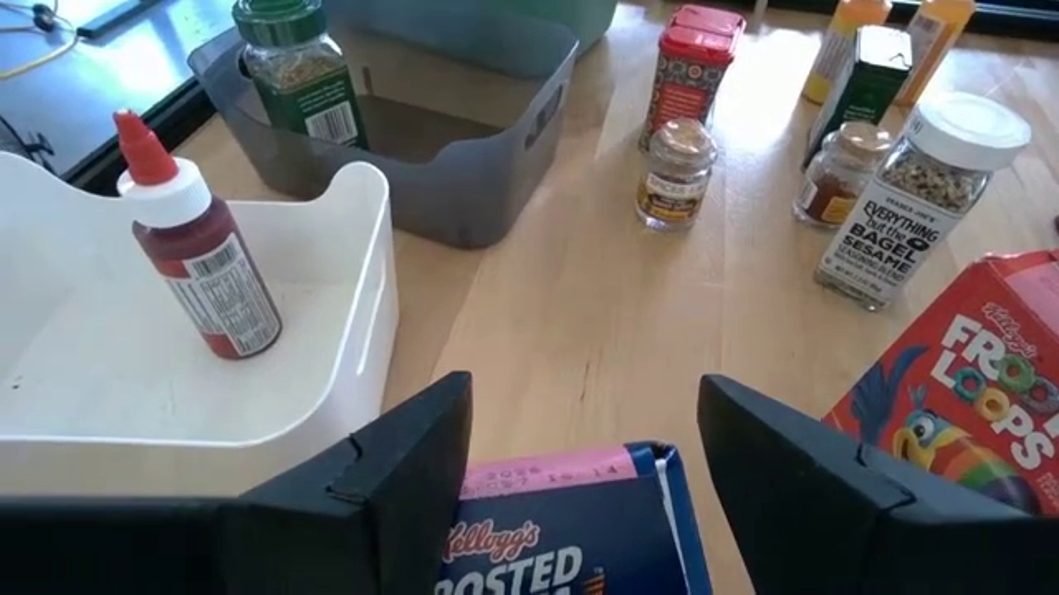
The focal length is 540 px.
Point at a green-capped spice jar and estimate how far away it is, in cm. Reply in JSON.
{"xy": [292, 57], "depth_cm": 28.1}
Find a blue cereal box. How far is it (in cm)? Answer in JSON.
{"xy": [575, 519], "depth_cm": 10.0}
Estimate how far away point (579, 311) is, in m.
0.296
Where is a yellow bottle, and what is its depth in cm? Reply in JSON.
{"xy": [824, 68], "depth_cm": 42.7}
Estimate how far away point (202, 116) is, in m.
0.393
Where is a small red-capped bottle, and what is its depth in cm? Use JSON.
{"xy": [186, 230], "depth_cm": 20.6}
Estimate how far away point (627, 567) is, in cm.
9.5
